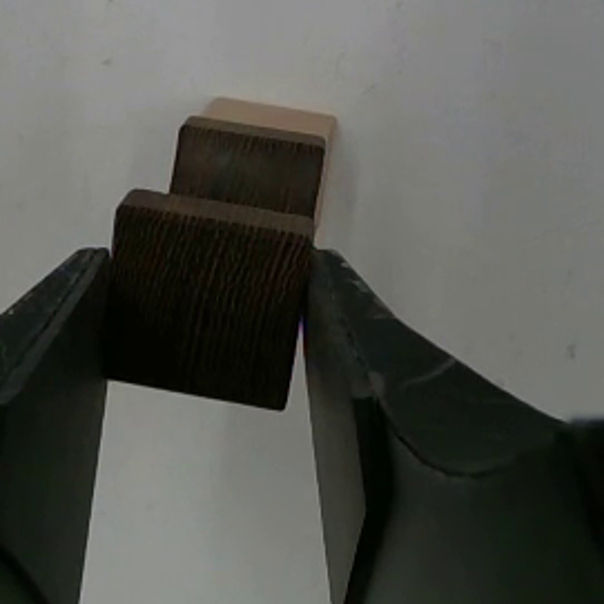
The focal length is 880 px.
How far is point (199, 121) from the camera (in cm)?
17.7
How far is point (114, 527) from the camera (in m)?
0.26
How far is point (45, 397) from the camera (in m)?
0.10
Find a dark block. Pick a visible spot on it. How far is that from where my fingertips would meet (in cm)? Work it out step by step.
Where the fingertips would meet: pixel (203, 268), depth ≈ 14.9 cm
Dark block: pixel (210, 273), depth ≈ 13.1 cm
Forward = object depth − fingertip depth = 13.1 − 14.9 = -1.8 cm
Right of the fingertips ≈ 0.2 cm
Down from the fingertips ≈ -0.1 cm
Total distance = √(forward² + right² + down²) = √((-1.8)² + 0.2² + (-0.1)²) = 1.8 cm
